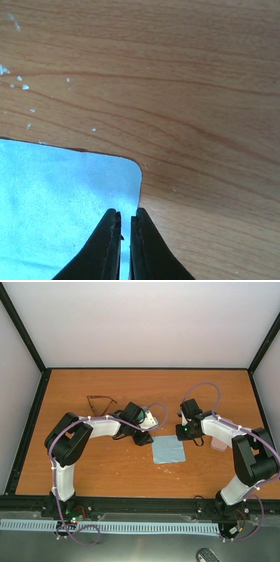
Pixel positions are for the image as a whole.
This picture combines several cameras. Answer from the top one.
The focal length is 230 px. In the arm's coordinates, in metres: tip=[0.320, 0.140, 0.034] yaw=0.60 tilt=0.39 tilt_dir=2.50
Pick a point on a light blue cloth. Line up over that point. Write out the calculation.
Light blue cloth: pixel (24, 192)
Where the gripper would land: (133, 194)
Gap right in the picture ≈ -0.062 m
Gap up in the picture ≈ -0.001 m
Picture right, in the arm's axes = (cos(yaw), sin(yaw)) = (cos(0.60), sin(0.60)) = (0.825, 0.565)
Picture up, in the arm's axes = (-sin(yaw), cos(yaw)) = (-0.565, 0.825)
Move = gap right × picture right + gap up × picture up = -0.062 × (0.825, 0.565) + (-0.001) × (-0.565, 0.825) = (-0.051, -0.036) m
New position = tip + move = (0.320, 0.140) + (-0.051, -0.036) = (0.269, 0.104) m
Distance to move = √((-0.051)² + (-0.036)²) = 0.062 m
Already lined up (within 0.02 m)? 0.062 ≥ 0.02, so no
